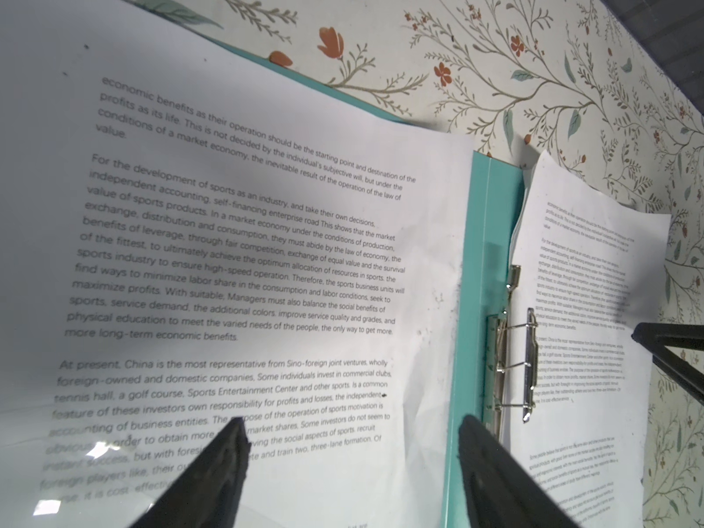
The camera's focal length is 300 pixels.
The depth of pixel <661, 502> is 33.1 cm.
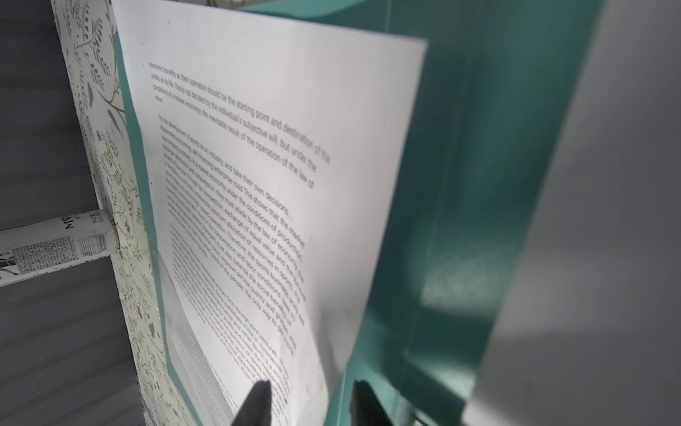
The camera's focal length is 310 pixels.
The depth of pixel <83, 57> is 28.6 cm.
